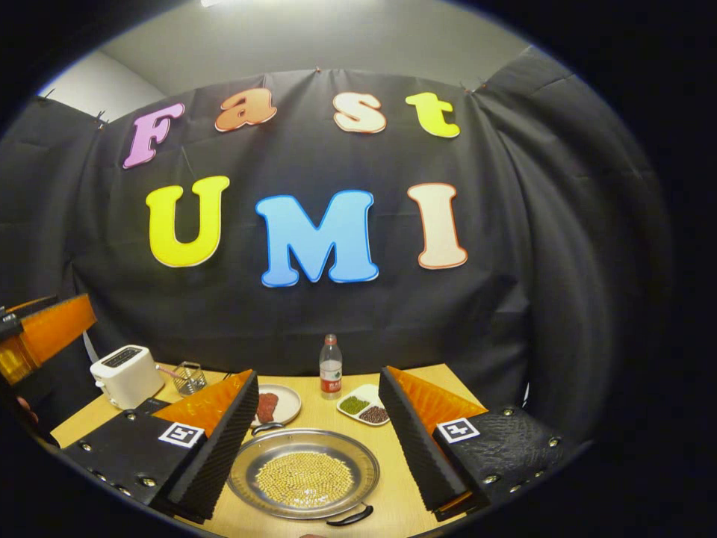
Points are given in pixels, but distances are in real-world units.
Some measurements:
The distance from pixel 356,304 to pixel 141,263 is 734 millimeters.
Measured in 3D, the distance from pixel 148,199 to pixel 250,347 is 682 millimeters.
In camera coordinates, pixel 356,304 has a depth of 703 millimeters.
